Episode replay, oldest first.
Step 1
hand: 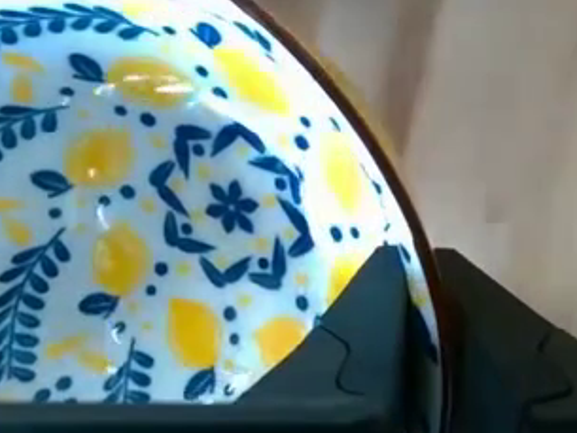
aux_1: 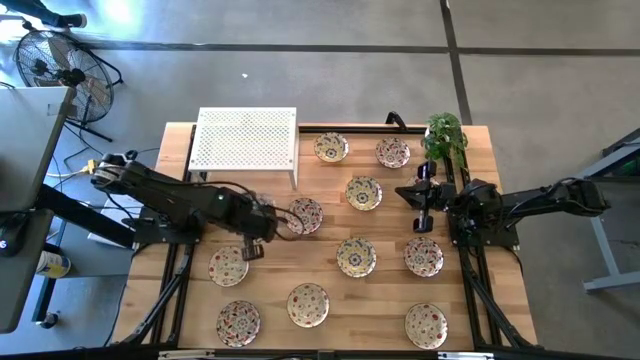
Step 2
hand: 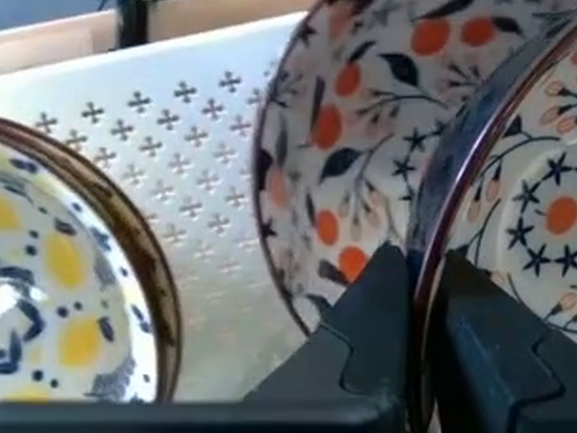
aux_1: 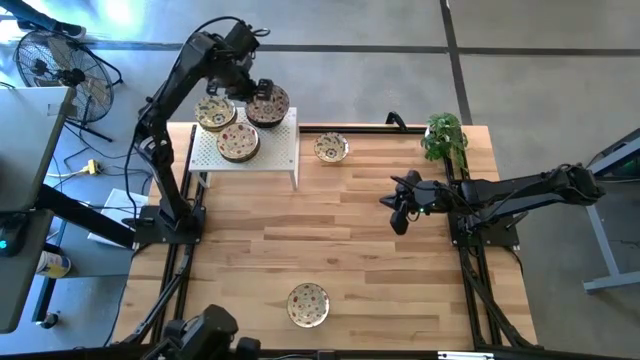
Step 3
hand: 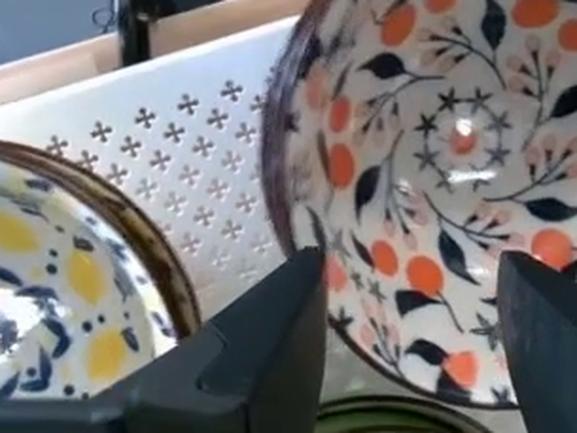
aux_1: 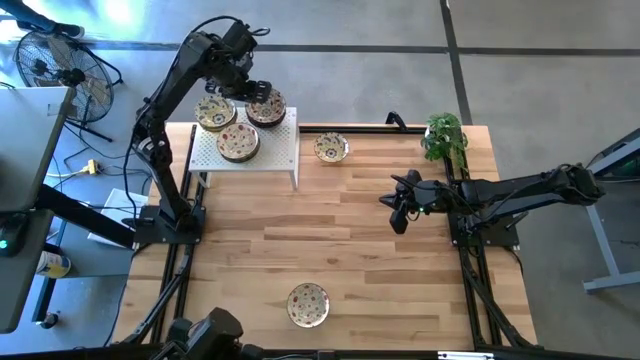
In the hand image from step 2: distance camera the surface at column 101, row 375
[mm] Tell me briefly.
Roughly 188 millimeters from the viewpoint.
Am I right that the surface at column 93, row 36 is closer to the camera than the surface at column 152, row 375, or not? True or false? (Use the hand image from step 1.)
true
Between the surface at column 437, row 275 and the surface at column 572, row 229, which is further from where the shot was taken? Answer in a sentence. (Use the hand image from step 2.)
I'd go with the surface at column 572, row 229.
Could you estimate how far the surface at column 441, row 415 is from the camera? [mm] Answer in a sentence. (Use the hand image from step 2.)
Its depth is about 88 millimeters.
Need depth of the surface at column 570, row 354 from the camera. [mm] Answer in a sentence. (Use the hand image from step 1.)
The depth is 66 millimeters.
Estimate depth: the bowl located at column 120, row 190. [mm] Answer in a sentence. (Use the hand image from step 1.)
The depth is 156 millimeters.
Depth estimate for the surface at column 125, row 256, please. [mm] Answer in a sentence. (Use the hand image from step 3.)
It's roughly 154 millimeters from the lens.
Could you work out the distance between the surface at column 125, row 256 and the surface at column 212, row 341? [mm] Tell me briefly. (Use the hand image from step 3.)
Around 88 millimeters.
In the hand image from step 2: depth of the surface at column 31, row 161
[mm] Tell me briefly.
Somewhere near 144 millimeters.
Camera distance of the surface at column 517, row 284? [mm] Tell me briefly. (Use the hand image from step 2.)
Around 141 millimeters.
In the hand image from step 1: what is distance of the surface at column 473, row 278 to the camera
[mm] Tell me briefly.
89 millimeters.
